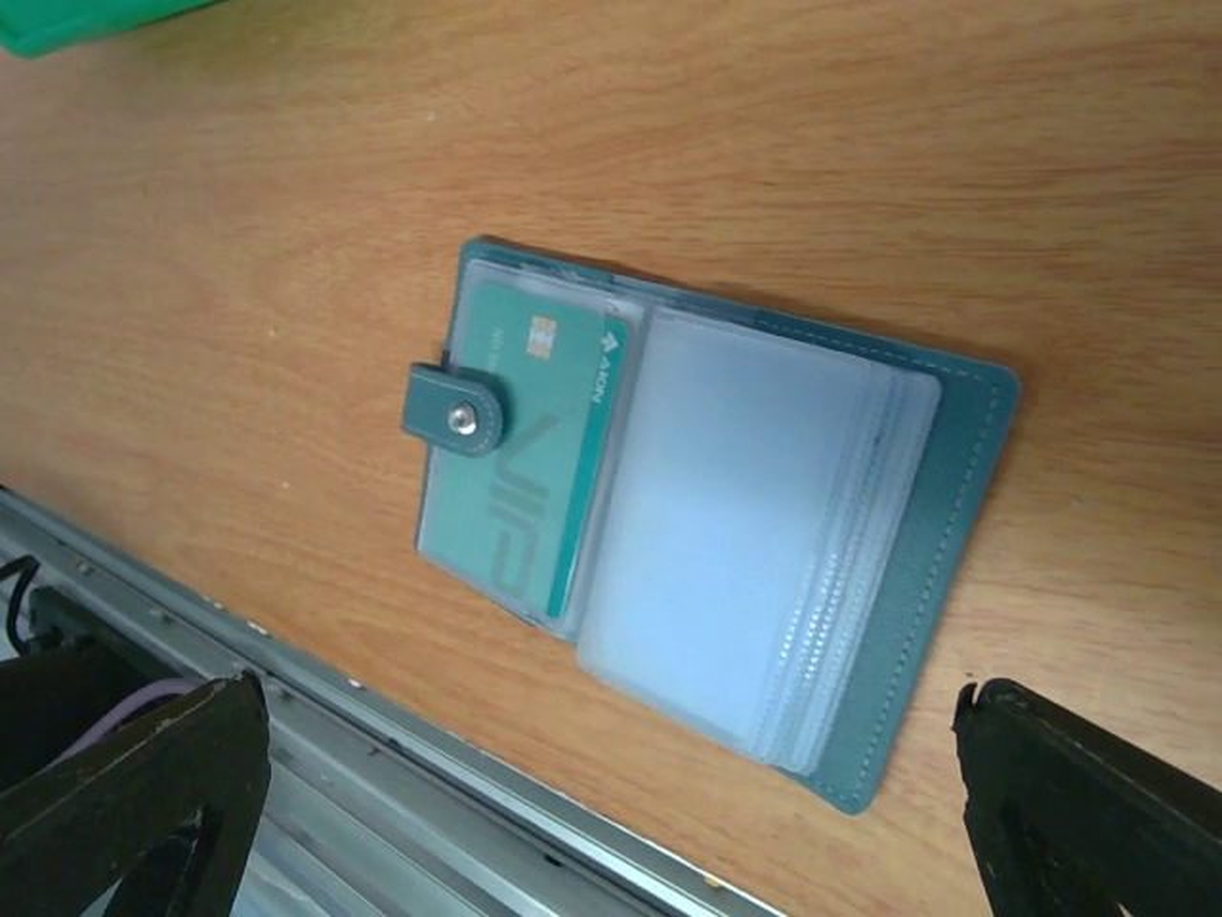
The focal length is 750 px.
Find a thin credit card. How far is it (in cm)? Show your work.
Location: (506, 507)
Endpoints: (484, 587), (551, 296)
Span in pixels = sqrt((551 - 484)^2 + (587 - 296)^2) = 299 px
True span: about 8.6 cm
Depth = focal length * true span / span in pixels = 750 * 8.6 / 299 = 21.6 cm
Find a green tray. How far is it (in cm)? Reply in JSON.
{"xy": [48, 33], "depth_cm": 31.6}
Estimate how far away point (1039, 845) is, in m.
0.08
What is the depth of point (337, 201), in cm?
26.7
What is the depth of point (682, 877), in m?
0.22
